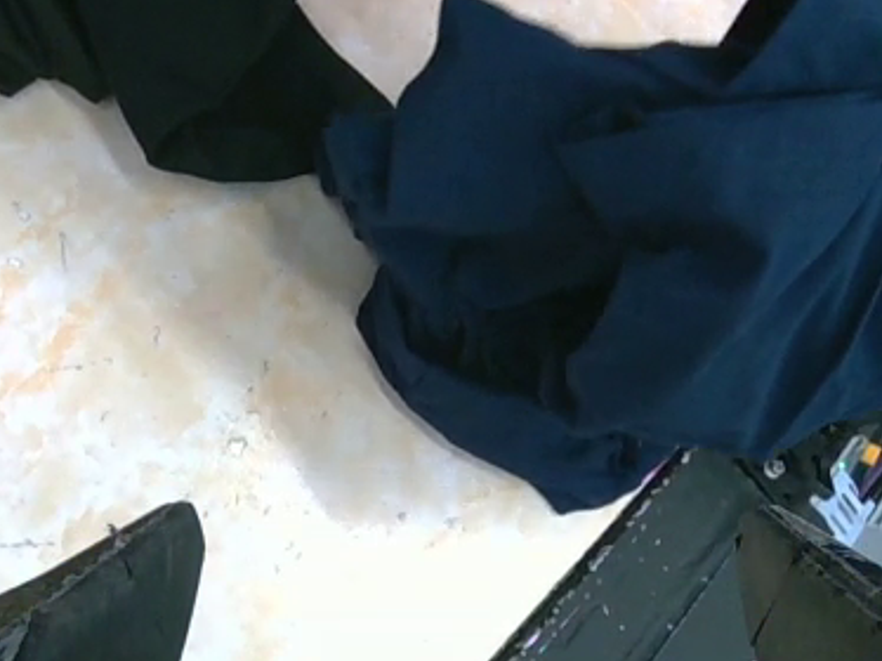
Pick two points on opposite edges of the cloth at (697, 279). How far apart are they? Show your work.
Real size ≈ 17.0 cm
Opposite edges: (635, 49), (747, 459)
Apparent size = √((747 − 635)² + (459 − 49)²) = 425 px
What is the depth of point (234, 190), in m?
0.48
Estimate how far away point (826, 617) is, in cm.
11.2
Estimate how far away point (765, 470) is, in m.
0.59
